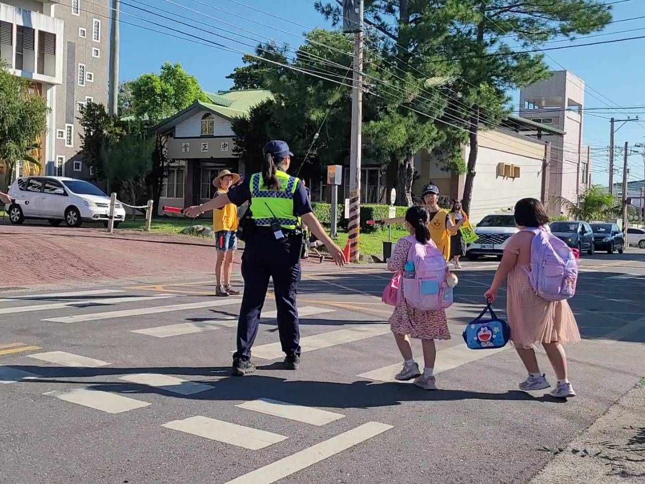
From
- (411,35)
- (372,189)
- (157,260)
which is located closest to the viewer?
(157,260)

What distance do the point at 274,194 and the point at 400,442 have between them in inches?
92.8

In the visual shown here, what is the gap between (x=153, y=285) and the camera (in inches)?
528

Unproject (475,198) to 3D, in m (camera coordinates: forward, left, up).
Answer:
(46.22, -9.10, 2.56)

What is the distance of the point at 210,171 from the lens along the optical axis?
4525cm

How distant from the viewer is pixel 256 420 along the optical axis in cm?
512

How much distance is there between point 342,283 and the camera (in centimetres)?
1490

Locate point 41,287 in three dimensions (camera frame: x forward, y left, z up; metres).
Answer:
(12.42, 4.53, -0.73)

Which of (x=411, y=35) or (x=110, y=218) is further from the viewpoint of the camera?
(x=411, y=35)

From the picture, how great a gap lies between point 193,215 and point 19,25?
3785 centimetres

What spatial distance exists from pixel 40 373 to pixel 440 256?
331cm

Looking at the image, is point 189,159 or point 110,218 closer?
point 110,218

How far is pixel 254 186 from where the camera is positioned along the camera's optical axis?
20.9 feet

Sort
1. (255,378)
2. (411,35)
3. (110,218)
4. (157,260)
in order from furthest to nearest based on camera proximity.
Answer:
(411,35) → (110,218) → (157,260) → (255,378)

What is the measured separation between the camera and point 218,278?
11.4 meters

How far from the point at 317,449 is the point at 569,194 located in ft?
204

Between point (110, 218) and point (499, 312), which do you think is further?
point (110, 218)

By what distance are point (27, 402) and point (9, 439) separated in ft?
2.56

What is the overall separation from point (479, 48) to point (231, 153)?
580 inches

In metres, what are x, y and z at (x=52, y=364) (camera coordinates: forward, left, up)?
(6.42, 2.25, -1.01)

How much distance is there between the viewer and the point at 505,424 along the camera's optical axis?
5356 millimetres

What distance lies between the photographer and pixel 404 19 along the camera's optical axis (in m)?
34.1

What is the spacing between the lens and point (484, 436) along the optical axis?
504 cm
